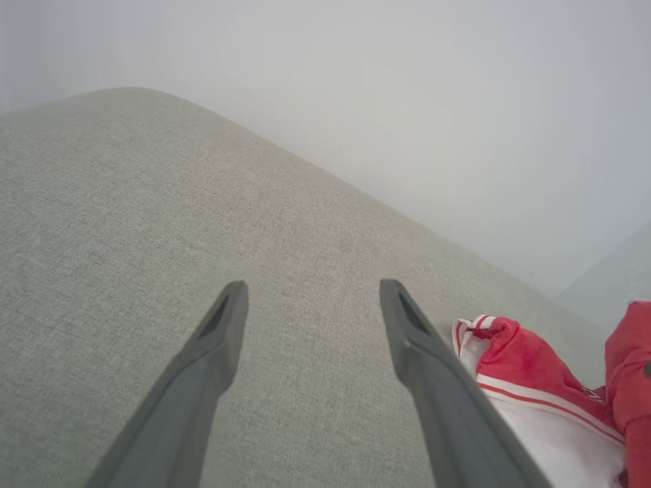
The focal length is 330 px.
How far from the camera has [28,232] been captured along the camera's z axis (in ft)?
0.69

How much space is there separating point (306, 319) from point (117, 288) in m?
0.13

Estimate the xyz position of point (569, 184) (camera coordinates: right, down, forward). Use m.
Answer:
(0.504, -0.124, 0.686)

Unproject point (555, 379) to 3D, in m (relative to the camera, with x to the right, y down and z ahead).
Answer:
(0.183, 0.108, 0.257)

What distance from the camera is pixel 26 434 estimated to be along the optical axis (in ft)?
0.48

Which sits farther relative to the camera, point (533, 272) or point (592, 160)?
point (533, 272)

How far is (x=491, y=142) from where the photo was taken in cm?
66.6

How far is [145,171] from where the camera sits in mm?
305

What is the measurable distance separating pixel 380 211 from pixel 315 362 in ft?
0.94

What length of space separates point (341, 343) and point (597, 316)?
0.93 metres

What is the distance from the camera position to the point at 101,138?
32.2 centimetres

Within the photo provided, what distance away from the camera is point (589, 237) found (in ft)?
2.42

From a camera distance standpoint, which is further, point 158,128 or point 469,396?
point 158,128

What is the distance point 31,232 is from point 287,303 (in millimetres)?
180

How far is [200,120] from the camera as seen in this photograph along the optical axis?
45.3cm

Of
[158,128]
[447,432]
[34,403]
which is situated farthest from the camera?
[158,128]

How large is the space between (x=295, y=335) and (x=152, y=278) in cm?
10.8

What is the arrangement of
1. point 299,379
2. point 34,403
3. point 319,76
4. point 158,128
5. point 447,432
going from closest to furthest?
point 447,432 → point 34,403 → point 299,379 → point 158,128 → point 319,76

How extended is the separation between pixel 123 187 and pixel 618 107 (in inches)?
31.72

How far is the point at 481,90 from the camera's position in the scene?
0.62 meters

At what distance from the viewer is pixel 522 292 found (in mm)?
493

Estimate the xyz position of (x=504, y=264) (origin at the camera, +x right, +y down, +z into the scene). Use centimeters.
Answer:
(43.0, 5.0, 80.1)

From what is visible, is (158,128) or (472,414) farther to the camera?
(158,128)
